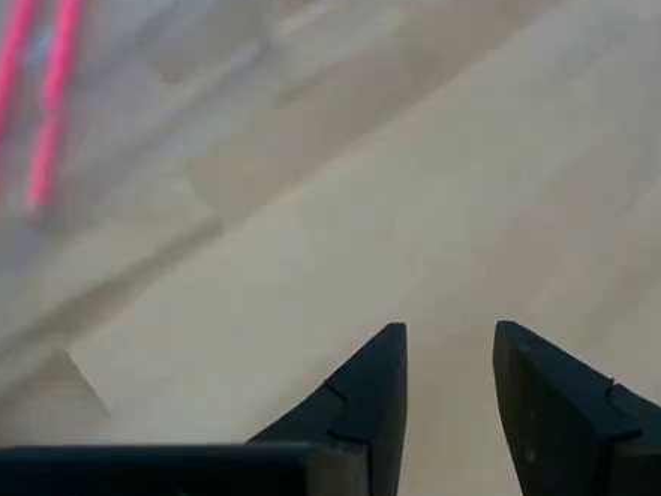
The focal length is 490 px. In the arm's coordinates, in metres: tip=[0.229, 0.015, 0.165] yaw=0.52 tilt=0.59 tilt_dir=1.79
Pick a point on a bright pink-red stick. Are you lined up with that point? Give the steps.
Bright pink-red stick: pixel (50, 102)
Where the gripper would land: (362, 360)
Gap right in the picture ≈ -0.187 m
Gap up in the picture ≈ 0.150 m
Picture right, in the arm's axes = (cos(yaw), sin(yaw)) = (cos(0.52), sin(0.52)) = (0.868, 0.497)
Picture up, in the arm's axes = (-sin(yaw), cos(yaw)) = (-0.497, 0.868)
Move = gap right × picture right + gap up × picture up = -0.187 × (0.868, 0.497) + 0.150 × (-0.497, 0.868) = (-0.237, 0.037) m
Target = tip + move = (0.229, 0.015) + (-0.237, 0.037) = (-0.008, 0.052) m
Length of the move = √((-0.237)² + 0.037²) = 0.240 m
Lined up (within 0.02 m)? 0.240 ≥ 0.02, so no
